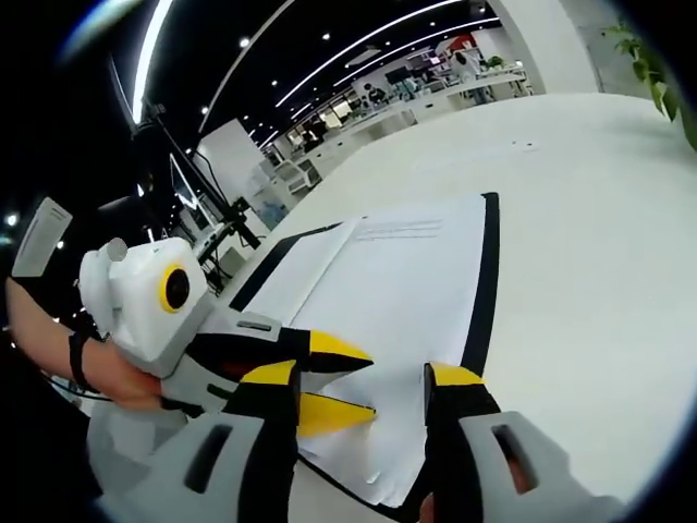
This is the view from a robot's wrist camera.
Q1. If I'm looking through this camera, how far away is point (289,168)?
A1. roughly 3.012 m

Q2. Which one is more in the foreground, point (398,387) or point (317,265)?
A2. point (398,387)

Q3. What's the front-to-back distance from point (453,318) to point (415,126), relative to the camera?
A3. roughly 0.655 m

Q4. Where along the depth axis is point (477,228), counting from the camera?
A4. roughly 0.204 m

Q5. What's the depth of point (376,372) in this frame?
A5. roughly 0.149 m

